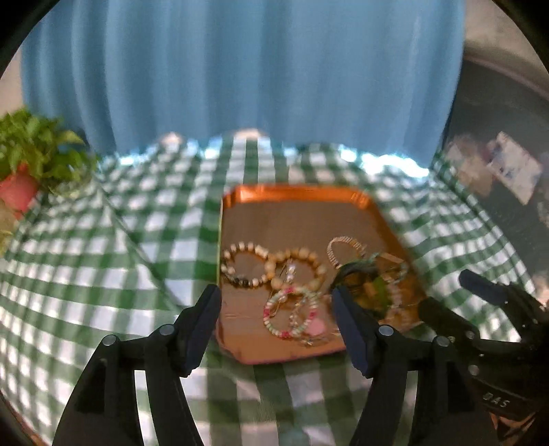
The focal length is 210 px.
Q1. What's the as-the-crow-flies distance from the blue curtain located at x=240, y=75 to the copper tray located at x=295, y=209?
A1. 13.0 inches.

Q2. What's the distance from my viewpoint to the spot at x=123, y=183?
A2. 13.7 inches.

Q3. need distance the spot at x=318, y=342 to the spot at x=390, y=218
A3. 10.1 inches.

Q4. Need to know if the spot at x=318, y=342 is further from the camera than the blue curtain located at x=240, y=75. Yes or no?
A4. No.

